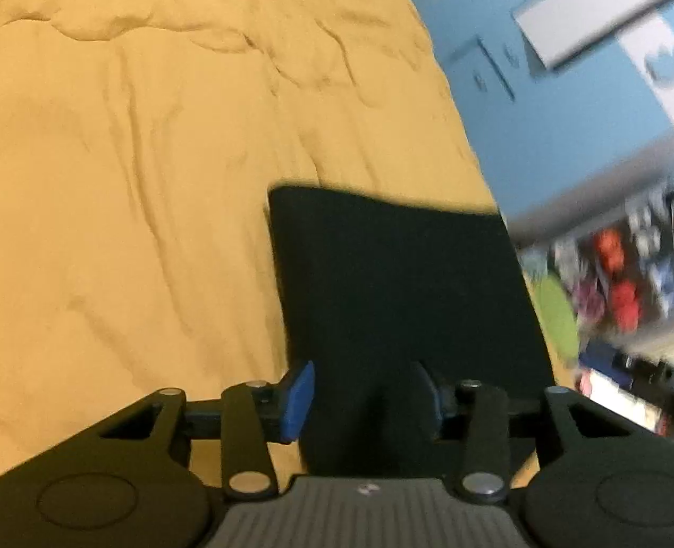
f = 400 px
- When you look at this picture and think about how far things are from the camera, which would you say is nearer, point (575, 11) or point (377, 96)?
- Between point (575, 11) and point (377, 96), the one that comes first in depth is point (377, 96).
- closest to cam between point (283, 40) and point (76, 89)?
- Of point (76, 89) and point (283, 40), the one nearer the lens is point (76, 89).
- Compute the depth of point (185, 10) in camera coordinates.
- The depth of point (185, 10) is 0.285 m.
- Of the two, point (90, 290) and point (274, 173), which one is farther back?
- Of point (90, 290) and point (274, 173), the camera is farther from point (274, 173).
- What's the distance between point (283, 40) and point (90, 290)?
- Straight-line distance, point (283, 40) to point (90, 290): 0.320 m.
